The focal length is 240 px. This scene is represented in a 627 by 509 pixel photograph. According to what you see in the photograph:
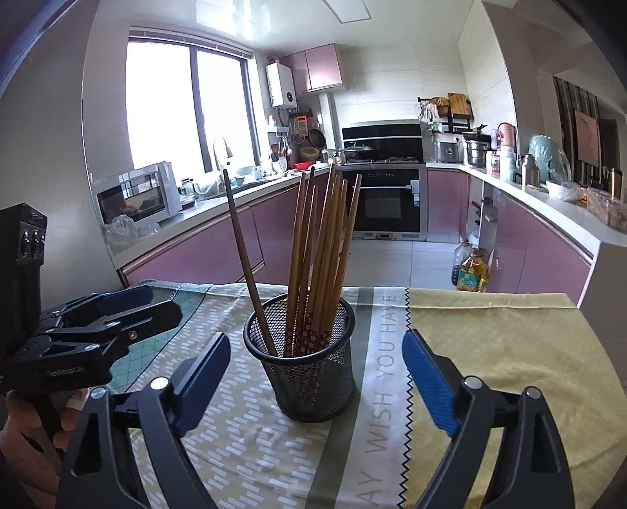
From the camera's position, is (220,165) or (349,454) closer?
(349,454)

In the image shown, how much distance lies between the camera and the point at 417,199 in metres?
2.055

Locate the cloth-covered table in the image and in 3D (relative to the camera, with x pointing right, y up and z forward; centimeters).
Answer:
(490, 352), at (20.4, -9.5, 21.4)

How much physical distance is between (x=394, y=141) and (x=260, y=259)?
6.504ft

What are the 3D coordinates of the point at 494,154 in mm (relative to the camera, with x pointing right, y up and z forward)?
(1286, 841, 1215)

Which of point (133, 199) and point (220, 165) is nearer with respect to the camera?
point (133, 199)

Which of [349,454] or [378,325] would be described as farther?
[378,325]

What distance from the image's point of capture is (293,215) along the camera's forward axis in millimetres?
1580

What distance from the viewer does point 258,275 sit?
1.241 m

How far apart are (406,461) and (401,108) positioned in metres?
2.891

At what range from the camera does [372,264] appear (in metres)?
1.979

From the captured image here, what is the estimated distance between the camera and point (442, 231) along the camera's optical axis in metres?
2.111

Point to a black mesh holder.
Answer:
[309,372]

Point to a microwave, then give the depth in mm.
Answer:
(137, 195), 708 mm

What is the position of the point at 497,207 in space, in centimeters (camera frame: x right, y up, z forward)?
(108.9, 38.0, 110.1)

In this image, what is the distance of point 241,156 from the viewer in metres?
2.019

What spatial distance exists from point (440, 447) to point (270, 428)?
6.16 inches

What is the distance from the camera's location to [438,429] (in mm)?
159

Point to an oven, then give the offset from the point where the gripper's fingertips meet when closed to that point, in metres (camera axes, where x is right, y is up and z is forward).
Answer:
(384, 199), offset (0.668, 0.727, 2.067)

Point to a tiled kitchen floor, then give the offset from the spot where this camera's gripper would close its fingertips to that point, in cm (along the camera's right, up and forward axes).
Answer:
[384, 258], offset (60.1, 14.6, 191.1)

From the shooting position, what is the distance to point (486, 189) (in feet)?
3.935

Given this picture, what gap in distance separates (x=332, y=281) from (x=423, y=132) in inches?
105.28
